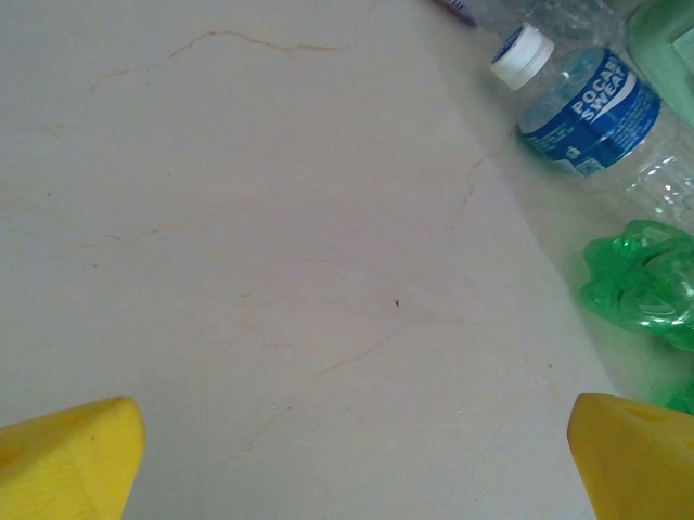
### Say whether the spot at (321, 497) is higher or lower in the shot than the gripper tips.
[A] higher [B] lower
[B] lower

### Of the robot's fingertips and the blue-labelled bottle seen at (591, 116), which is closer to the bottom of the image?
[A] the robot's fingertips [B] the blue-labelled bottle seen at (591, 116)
[A] the robot's fingertips

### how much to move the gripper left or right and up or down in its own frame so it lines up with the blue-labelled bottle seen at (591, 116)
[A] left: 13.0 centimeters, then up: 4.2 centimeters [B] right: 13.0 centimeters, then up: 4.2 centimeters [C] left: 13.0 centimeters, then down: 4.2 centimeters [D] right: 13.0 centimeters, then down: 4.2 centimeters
[B] right: 13.0 centimeters, then up: 4.2 centimeters

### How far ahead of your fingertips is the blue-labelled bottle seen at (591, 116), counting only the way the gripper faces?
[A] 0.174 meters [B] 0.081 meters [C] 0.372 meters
[A] 0.174 meters

